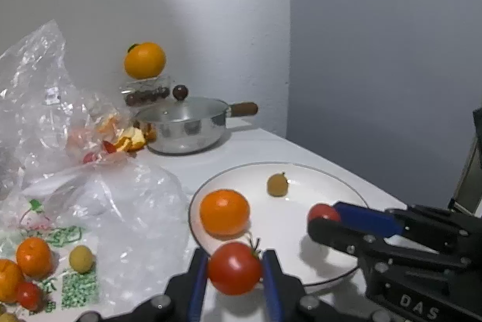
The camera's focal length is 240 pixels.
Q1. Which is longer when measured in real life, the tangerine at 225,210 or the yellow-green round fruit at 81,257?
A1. The tangerine.

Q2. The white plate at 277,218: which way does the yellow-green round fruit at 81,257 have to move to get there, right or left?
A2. Right.

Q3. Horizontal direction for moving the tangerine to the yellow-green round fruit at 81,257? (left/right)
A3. Left.

